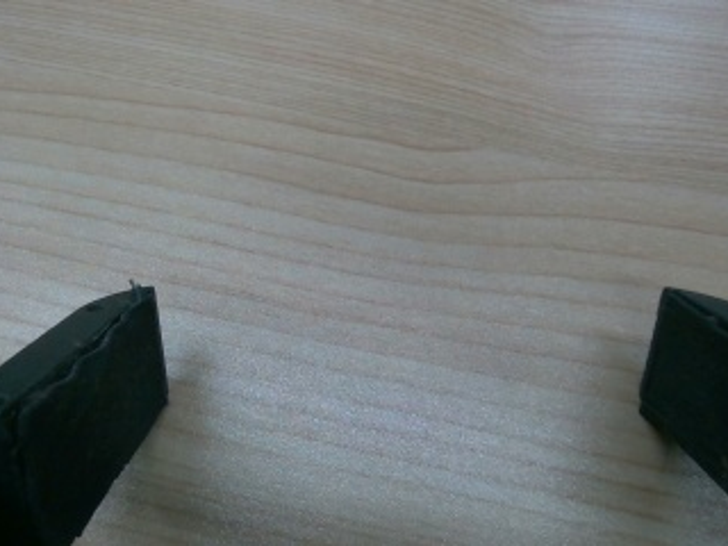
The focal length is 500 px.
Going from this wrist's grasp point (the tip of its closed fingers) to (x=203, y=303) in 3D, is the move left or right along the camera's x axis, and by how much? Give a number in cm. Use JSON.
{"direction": "left", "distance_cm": 4.2}

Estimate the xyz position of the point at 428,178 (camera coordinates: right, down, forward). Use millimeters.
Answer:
(16, -23, 121)

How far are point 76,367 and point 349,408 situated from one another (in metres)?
0.050

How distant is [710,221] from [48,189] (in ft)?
0.517

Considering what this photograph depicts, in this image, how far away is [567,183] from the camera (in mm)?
120

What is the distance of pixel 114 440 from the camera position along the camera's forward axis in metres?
0.070

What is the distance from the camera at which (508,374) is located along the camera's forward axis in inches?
3.91

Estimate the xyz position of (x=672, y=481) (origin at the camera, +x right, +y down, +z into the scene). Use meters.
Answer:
(0.057, 0.038, 0.091)

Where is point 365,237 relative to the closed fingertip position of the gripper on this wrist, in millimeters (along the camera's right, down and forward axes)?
(-7, -14, 0)

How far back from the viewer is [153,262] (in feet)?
0.358

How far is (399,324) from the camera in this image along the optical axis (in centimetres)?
10.4

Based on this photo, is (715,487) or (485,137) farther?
(485,137)

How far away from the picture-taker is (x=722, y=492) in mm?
91

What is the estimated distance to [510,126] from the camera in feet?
0.421

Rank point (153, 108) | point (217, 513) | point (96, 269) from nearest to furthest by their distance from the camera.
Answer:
point (217, 513) → point (96, 269) → point (153, 108)

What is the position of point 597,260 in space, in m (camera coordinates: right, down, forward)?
(0.052, -0.003, 0.111)

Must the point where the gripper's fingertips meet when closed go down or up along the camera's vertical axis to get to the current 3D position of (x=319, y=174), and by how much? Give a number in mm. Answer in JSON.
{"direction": "up", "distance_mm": 31}

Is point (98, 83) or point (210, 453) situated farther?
point (98, 83)

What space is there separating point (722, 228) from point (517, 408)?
0.222 ft

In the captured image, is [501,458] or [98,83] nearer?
[501,458]

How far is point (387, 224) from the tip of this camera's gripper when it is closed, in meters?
0.018

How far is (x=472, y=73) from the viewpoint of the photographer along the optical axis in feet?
0.449

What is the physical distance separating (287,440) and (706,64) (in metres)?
0.151

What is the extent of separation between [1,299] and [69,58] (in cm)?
7.5

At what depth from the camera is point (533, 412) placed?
9.6 centimetres

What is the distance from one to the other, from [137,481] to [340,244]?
0.061m

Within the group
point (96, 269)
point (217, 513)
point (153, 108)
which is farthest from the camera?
point (153, 108)
